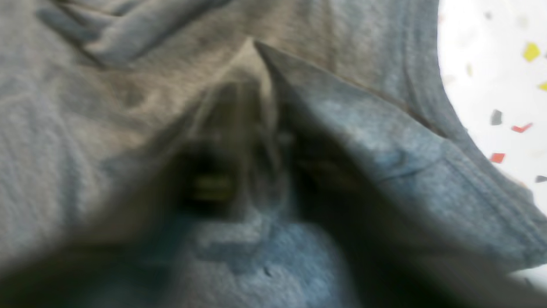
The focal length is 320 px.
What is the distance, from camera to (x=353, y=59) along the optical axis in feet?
0.602

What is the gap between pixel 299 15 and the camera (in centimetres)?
18.5

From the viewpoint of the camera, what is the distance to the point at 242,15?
0.187m

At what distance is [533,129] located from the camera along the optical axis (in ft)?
0.680

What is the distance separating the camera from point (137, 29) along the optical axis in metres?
0.184

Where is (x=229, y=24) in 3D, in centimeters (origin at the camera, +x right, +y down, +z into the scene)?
(-2.7, -7.9, 18.8)

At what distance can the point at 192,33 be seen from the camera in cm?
18.9

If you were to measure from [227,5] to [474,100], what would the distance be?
168 millimetres

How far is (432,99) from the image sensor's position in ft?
0.630

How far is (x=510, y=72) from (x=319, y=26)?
12.7cm

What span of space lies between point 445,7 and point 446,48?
0.087ft

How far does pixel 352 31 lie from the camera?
183 mm

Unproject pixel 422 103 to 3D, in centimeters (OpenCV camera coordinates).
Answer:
(8.6, -3.0, 18.8)

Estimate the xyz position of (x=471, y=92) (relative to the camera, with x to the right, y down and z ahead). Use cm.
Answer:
(12.7, -4.0, 20.8)

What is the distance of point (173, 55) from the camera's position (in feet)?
0.623
